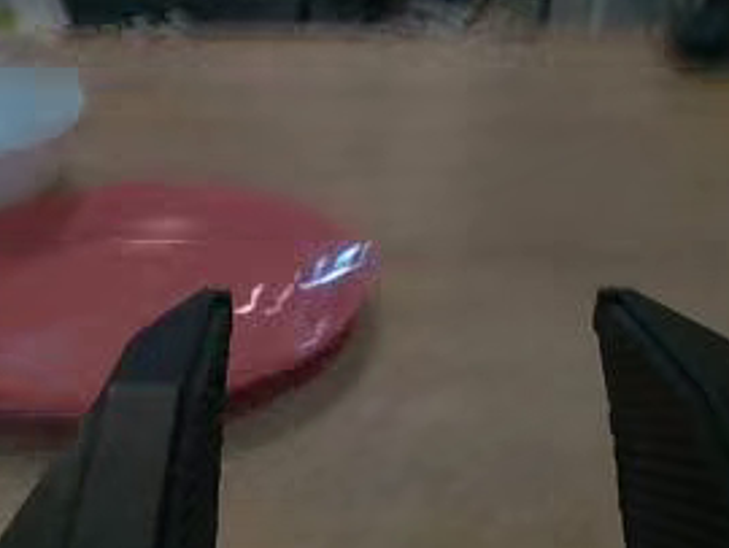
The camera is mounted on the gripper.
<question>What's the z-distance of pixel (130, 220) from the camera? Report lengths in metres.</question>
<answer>approximately 0.52 meters</answer>
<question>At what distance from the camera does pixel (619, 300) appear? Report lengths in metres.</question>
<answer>approximately 0.10 meters</answer>
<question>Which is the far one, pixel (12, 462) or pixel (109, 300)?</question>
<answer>pixel (109, 300)</answer>
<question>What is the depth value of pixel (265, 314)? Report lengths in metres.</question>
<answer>approximately 0.44 meters</answer>
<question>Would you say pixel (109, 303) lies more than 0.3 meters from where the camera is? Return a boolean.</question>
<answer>true</answer>
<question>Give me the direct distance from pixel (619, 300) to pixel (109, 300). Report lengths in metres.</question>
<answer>approximately 0.38 meters</answer>
